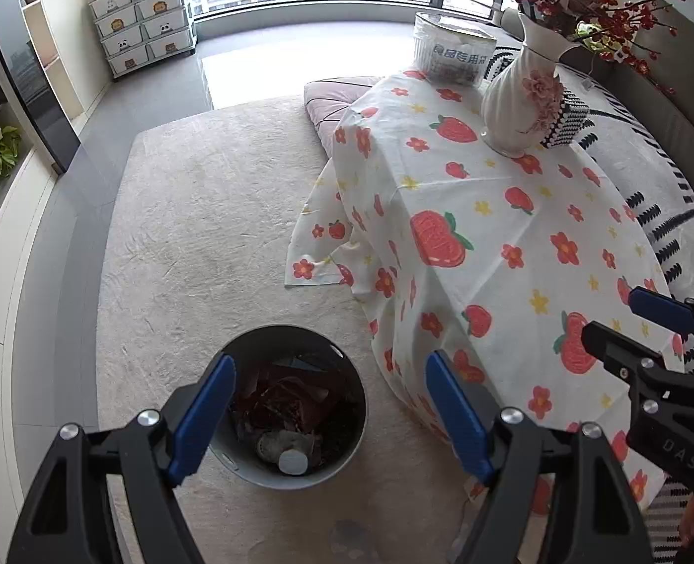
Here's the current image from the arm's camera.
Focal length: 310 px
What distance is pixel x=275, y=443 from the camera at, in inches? 18.1
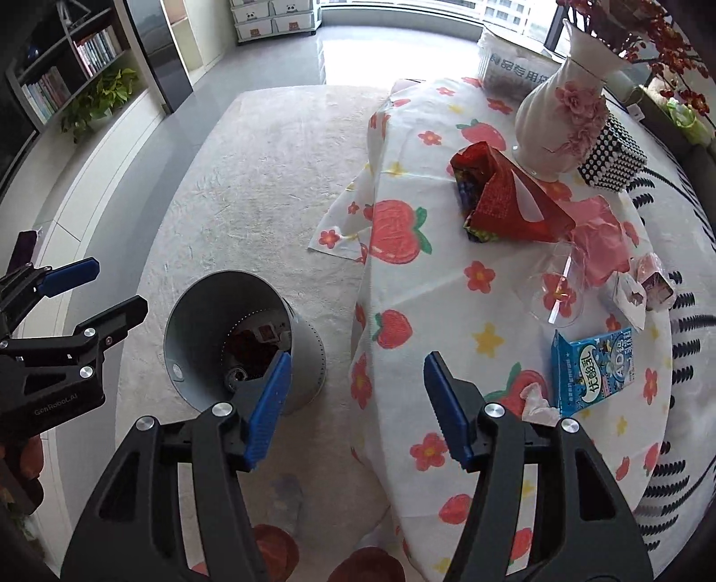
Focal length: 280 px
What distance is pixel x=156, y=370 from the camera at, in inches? 23.6
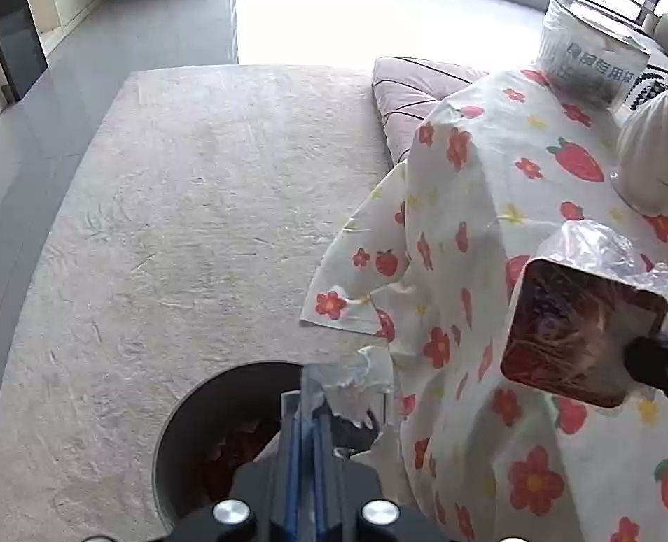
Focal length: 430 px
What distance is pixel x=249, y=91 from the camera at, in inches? 46.0
